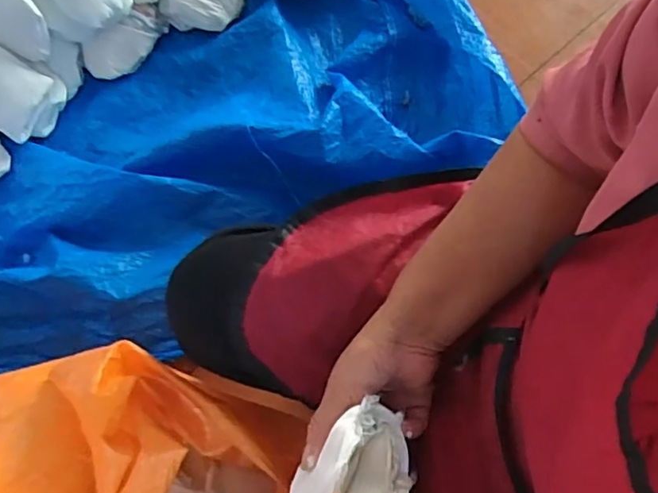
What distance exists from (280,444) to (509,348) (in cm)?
29.7

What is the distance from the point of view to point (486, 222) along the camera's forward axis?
0.404 meters

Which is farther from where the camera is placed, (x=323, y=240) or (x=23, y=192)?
(x=23, y=192)

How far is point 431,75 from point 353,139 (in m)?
0.245

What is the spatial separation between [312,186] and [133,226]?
0.277m

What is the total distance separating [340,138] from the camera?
0.879 meters

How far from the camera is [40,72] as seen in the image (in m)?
1.009

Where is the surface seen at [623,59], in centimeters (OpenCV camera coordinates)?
(16.4, -10.4, 29.1)

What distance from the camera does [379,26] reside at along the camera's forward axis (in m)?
1.024

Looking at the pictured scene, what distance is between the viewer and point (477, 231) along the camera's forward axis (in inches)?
16.05

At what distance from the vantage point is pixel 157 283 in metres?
0.872

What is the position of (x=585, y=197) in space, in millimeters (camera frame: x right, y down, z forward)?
(187, -36, 389)

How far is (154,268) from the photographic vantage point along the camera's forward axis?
34.80 inches

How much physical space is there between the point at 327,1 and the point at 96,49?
411 mm

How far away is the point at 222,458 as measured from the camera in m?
0.632

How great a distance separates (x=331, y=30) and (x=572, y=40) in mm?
472

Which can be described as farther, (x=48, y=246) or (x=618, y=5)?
(x=618, y=5)

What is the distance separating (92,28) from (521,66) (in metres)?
0.752

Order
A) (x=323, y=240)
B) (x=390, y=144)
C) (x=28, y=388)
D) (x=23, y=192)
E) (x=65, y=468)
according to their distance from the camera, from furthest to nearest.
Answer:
(x=23, y=192) > (x=390, y=144) > (x=28, y=388) > (x=65, y=468) > (x=323, y=240)

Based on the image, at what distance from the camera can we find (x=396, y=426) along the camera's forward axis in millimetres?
399

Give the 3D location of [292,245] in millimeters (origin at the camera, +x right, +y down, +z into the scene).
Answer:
(-28, -2, 490)

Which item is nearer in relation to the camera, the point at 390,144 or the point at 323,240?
the point at 323,240

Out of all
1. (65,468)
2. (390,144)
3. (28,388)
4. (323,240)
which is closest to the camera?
(323,240)
